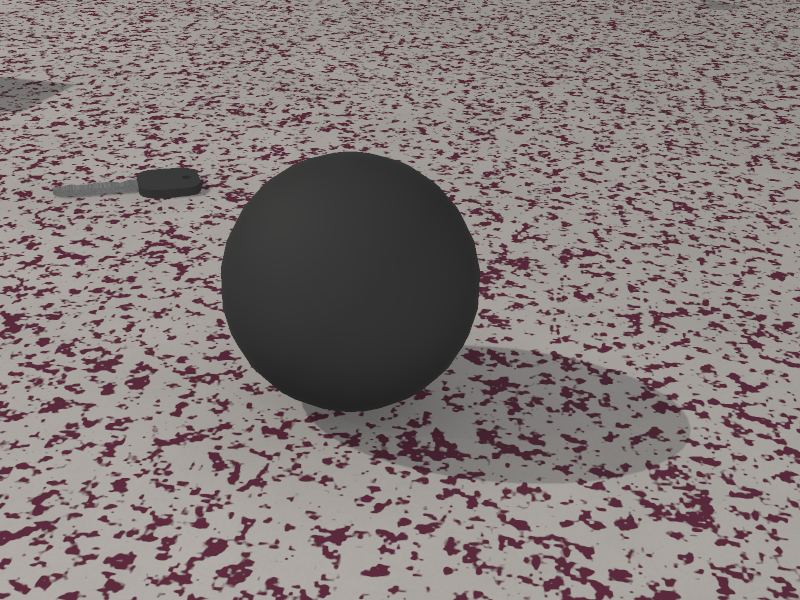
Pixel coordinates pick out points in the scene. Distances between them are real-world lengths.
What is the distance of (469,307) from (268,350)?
0.05 m

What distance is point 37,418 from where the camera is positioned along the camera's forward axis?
29.0 centimetres

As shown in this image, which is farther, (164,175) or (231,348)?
(164,175)

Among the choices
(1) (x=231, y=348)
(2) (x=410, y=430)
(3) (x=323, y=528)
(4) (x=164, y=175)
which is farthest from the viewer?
(4) (x=164, y=175)

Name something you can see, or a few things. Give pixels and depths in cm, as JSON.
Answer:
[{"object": "ball", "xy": [350, 281], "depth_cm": 25.7}]

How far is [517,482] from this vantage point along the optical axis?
0.27 meters

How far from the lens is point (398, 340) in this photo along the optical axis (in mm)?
263

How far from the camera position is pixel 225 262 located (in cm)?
27.8

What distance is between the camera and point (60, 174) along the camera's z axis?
1.488ft

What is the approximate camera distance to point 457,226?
0.28 m

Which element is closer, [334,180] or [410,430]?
[334,180]

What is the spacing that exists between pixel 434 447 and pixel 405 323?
0.04 metres

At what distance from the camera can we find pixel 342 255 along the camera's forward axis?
25.8cm

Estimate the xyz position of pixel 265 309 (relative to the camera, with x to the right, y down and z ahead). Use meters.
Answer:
(-0.032, 0.002, 0.264)

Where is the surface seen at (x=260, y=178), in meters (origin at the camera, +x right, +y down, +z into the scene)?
(-0.057, -0.049, 0.455)

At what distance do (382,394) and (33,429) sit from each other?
9.0 cm

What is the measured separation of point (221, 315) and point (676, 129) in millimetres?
276

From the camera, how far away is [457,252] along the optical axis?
0.27 metres
